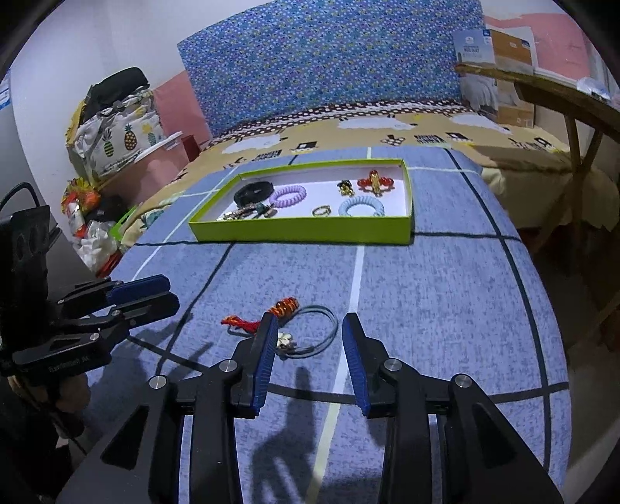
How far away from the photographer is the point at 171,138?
101.4 cm

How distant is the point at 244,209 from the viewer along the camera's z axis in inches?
13.02

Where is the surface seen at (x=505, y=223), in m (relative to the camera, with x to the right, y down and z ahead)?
(0.230, -0.043, 0.204)

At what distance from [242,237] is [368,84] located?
1359 mm

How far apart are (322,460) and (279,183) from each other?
375 millimetres

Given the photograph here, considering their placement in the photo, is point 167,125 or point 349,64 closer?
point 349,64

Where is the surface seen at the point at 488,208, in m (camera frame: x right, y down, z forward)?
(0.224, -0.065, 0.229)

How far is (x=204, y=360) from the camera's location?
173mm

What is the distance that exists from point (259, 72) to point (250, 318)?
59.75 inches

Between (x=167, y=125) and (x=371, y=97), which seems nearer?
(x=371, y=97)

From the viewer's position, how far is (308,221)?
9.22 inches

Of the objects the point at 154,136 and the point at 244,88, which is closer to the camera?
the point at 154,136

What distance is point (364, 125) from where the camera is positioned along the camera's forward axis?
0.869 metres

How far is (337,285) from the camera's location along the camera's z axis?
0.672 feet

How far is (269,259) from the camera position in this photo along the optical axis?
0.815 feet

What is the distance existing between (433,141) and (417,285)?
0.648 meters

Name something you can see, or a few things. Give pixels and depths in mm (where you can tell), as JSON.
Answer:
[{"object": "black band", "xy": [254, 192]}, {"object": "small flower charm", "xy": [286, 341], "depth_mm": 159}, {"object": "blue checked cloth", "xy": [426, 302], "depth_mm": 169}, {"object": "thin hair tie", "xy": [324, 330]}, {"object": "green tray", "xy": [302, 233], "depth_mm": 247}, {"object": "red-orange knotted ornament", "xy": [285, 306], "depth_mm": 191}]

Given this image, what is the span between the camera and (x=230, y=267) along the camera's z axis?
0.827 feet
